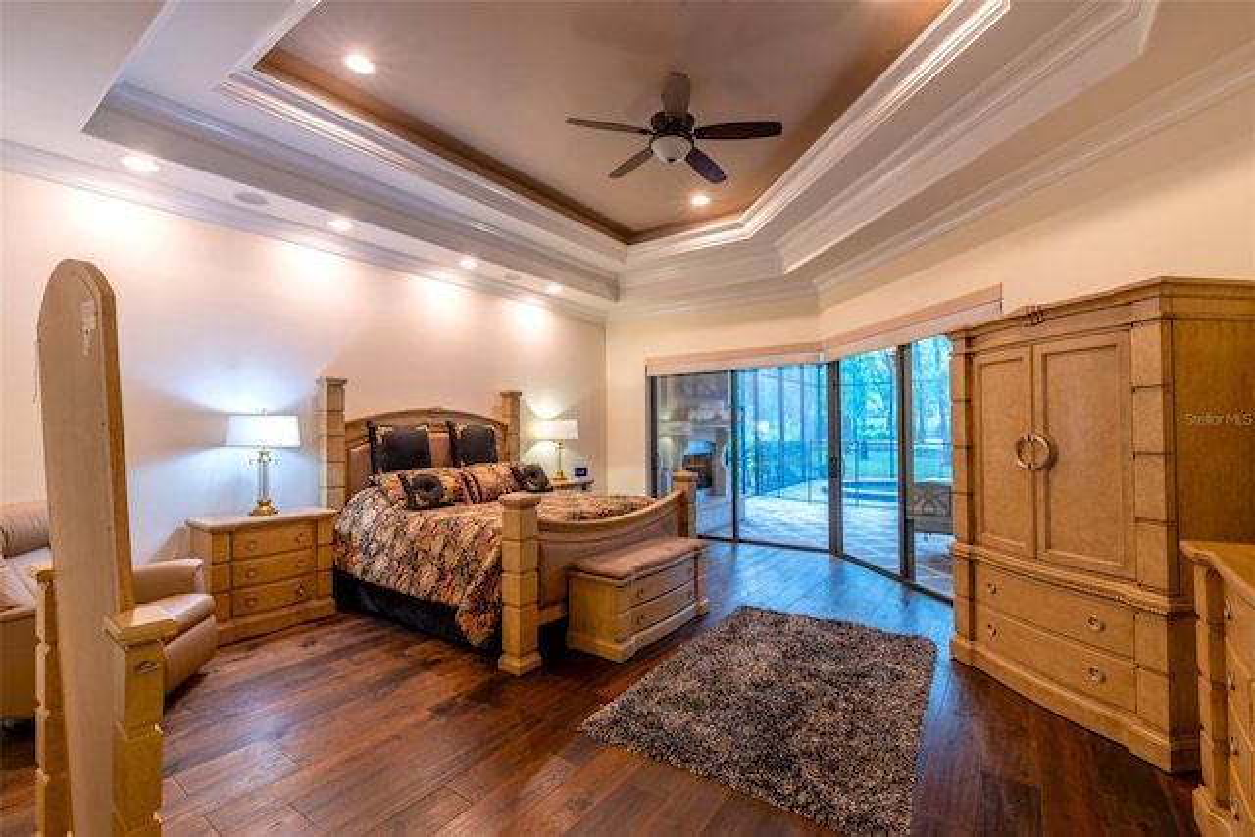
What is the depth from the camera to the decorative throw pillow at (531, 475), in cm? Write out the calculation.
Edges: (510, 467), (552, 488)
Actual size parallel to the image plane ≈ 40.4 cm
Size in the image = √((552 - 510)² + (488 - 467)²) = 47 px
Focal length ≈ 550 px
Distance = focal length · actual size / size in the image = 550 · 40.4 / 47 = 472.8 cm
